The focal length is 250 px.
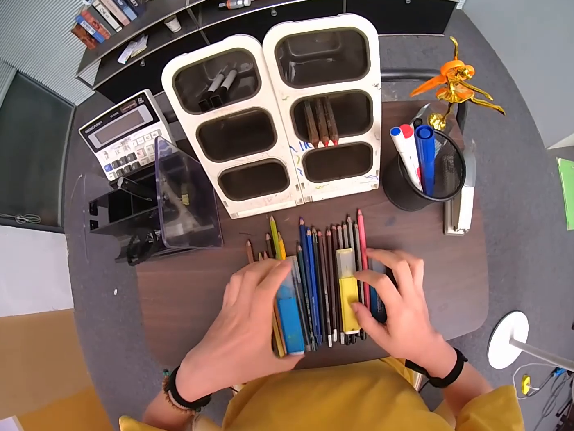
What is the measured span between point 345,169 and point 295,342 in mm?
230

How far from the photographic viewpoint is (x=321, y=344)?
32.7 centimetres

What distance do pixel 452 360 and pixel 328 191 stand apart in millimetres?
314

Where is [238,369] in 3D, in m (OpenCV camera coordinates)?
(-0.054, 0.171, 0.240)

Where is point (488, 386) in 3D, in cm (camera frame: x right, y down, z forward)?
(34.8, 29.1, 24.9)

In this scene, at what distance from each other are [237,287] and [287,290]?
63mm

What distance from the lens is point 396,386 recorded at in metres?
0.279

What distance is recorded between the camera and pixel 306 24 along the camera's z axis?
0.557 ft

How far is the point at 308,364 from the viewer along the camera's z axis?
0.327 metres

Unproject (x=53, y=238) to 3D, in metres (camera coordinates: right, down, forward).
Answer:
(-1.862, 0.171, 1.363)

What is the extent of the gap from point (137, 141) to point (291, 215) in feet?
0.874

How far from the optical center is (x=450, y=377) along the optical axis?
0.257 meters

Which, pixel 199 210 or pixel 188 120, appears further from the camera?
pixel 199 210

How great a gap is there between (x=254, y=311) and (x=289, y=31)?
273 millimetres

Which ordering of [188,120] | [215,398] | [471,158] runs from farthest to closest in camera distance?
[215,398] > [471,158] > [188,120]

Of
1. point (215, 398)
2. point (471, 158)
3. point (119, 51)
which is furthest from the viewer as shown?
point (119, 51)

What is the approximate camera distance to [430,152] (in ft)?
0.797

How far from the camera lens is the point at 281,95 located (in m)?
0.225

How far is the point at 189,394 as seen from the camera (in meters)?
0.235

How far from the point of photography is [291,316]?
0.293m

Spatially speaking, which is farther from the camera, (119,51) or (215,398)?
(119,51)

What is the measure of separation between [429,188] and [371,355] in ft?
0.840

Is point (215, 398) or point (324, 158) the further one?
point (215, 398)
